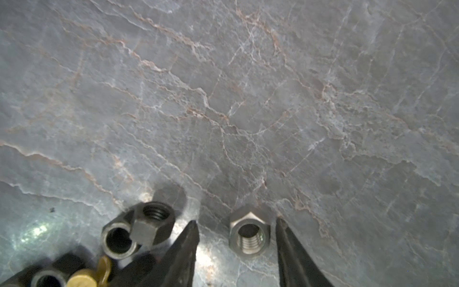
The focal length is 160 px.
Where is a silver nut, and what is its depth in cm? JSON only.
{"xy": [249, 222], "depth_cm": 9.3}
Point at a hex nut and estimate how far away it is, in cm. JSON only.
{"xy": [120, 247], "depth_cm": 9.4}
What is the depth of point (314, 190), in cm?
10.3
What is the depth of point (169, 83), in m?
0.10
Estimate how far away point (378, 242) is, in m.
0.10
